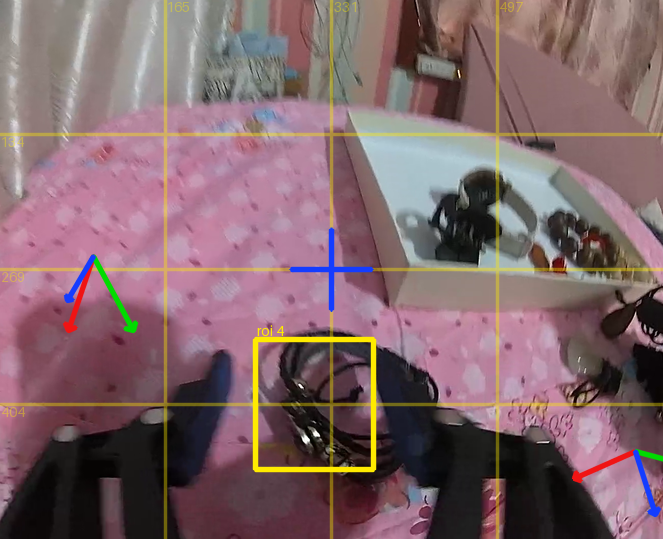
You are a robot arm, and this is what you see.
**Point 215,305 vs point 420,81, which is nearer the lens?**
Point 215,305.

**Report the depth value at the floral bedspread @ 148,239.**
About 169 millimeters.

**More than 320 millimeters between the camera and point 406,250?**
No.

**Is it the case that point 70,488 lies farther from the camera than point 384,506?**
No.

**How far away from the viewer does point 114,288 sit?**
About 139 millimeters.

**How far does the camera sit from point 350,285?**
About 176 millimeters.

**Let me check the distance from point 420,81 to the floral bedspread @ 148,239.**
About 1144 millimeters.

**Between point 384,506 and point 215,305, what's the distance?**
About 122 millimeters.

